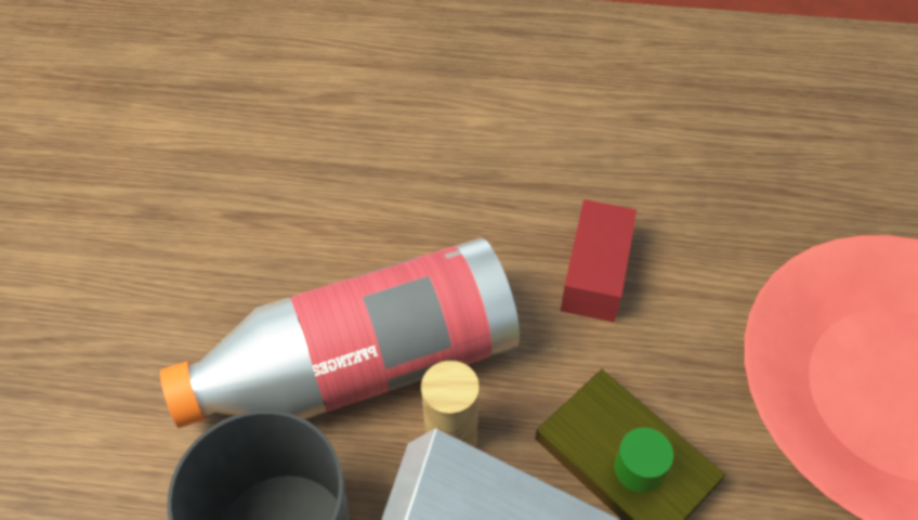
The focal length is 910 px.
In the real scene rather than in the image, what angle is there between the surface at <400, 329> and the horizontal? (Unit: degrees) 34°
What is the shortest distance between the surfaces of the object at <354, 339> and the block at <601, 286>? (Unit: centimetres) 3.6 cm
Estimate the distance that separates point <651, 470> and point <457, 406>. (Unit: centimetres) 9.5 cm
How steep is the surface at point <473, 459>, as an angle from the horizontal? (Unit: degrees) 28°
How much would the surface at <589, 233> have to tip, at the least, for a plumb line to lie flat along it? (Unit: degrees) 90°
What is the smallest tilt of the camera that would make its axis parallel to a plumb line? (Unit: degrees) 34°
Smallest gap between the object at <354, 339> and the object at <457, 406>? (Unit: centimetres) 1.2 cm
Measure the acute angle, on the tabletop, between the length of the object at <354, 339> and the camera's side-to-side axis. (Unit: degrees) 21°
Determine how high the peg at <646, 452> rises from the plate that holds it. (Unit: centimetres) 2.0 cm
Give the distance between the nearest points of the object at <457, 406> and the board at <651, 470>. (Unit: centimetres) 2.9 cm
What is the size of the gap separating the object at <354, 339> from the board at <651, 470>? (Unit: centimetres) 3.7 cm
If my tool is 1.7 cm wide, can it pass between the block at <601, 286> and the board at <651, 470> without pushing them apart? yes
